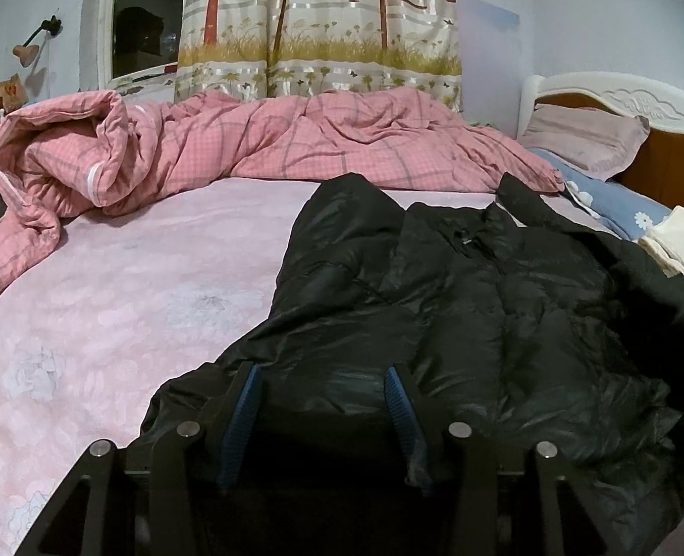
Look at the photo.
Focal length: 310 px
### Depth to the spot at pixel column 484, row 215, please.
about 0.407 m

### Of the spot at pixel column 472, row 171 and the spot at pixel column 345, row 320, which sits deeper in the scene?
the spot at pixel column 472, row 171

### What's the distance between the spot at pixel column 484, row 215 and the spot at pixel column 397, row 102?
about 0.518 m

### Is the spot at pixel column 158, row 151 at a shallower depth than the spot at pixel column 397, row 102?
yes

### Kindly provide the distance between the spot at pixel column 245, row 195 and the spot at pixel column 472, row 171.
about 0.466 m

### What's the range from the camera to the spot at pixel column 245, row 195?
about 0.509 m

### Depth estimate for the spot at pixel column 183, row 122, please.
about 0.539 m

